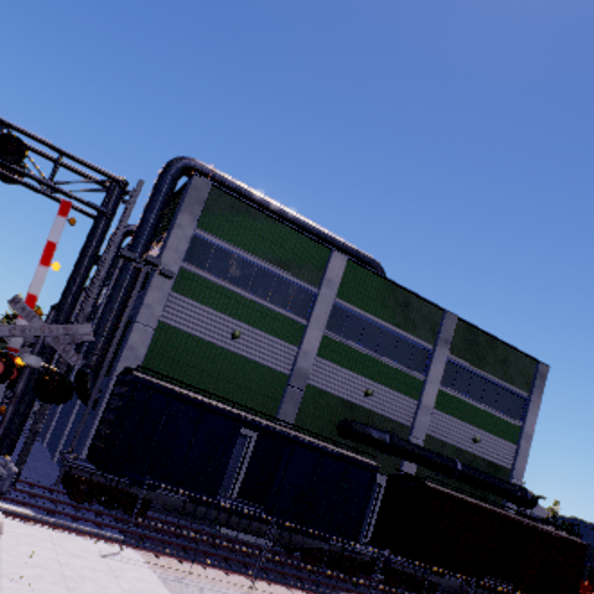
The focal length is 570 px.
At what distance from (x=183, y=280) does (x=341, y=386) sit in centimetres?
981

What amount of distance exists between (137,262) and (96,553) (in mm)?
14005

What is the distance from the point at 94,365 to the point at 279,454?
9.05 metres

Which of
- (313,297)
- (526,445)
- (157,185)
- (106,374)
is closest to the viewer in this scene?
(106,374)

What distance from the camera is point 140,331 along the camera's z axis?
2499cm

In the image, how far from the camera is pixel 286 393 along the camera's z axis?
27.9m

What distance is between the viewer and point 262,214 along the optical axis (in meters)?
28.7

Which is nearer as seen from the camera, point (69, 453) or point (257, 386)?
point (69, 453)

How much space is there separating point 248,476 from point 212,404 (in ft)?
17.1

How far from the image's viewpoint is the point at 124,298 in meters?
25.8

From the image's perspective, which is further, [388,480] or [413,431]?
[413,431]

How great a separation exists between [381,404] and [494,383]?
27.5 ft

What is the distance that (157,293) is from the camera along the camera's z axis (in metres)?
25.5

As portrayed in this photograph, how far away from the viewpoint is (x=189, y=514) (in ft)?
66.3

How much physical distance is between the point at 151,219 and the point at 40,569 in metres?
18.2

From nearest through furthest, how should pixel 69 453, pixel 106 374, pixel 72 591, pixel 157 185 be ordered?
pixel 72 591, pixel 69 453, pixel 106 374, pixel 157 185

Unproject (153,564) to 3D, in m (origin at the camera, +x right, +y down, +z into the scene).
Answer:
(-3.94, 7.35, 15.07)

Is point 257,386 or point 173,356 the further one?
point 257,386

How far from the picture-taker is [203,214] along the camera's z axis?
27.3 metres

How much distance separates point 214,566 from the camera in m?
16.6

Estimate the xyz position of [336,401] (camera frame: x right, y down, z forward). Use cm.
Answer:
(200, 548, 2936)

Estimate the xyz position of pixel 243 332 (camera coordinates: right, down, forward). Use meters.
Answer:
(-2.62, 1.83, 27.44)

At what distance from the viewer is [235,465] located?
26661 millimetres
